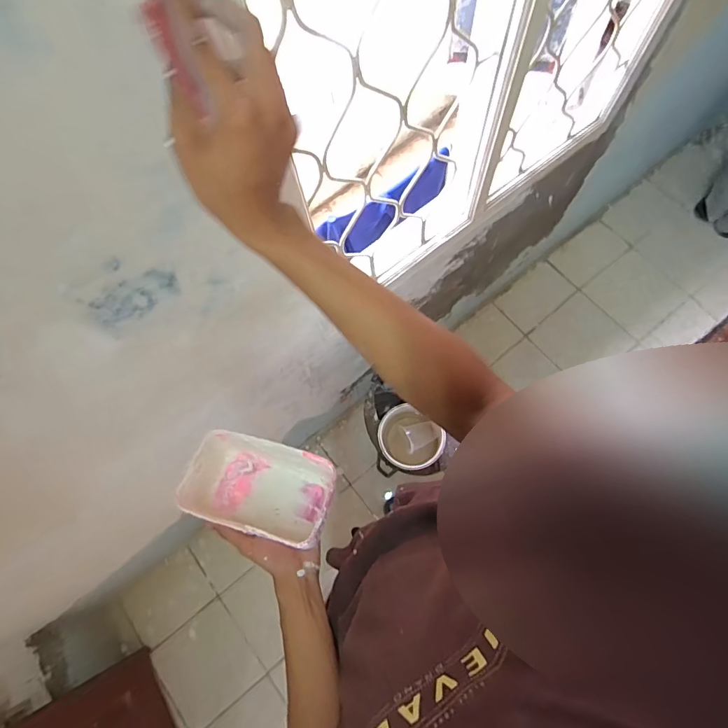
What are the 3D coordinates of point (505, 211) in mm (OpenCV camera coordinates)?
(353, -382, 1071)

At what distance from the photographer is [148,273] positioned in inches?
19.52

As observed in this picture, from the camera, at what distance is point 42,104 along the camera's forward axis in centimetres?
30.4

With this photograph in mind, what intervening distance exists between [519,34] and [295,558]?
77.2cm

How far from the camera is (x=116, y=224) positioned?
41.7cm

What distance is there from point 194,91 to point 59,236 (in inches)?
8.50

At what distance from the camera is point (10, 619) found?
1.08 metres

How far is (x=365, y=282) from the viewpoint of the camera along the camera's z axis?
0.37 m

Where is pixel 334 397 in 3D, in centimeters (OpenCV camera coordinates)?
(-9.5, 11.1, 139.7)

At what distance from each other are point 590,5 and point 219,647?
204.8 cm

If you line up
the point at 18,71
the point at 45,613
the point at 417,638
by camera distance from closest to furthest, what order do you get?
the point at 18,71 → the point at 417,638 → the point at 45,613

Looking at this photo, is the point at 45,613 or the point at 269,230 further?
the point at 45,613

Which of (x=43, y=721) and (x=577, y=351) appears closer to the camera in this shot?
(x=43, y=721)

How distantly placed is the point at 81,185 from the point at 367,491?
55.16 inches

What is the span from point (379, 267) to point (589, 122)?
0.67 m

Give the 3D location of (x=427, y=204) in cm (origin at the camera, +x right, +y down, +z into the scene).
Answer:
(14.0, -35.3, 94.3)

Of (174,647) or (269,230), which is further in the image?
(174,647)

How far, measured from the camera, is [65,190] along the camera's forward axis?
0.37 m

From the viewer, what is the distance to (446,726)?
0.802 ft

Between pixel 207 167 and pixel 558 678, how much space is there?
377 mm

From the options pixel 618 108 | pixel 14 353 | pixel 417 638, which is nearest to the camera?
pixel 417 638

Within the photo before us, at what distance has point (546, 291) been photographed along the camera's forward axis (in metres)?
1.75

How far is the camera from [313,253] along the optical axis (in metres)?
0.35
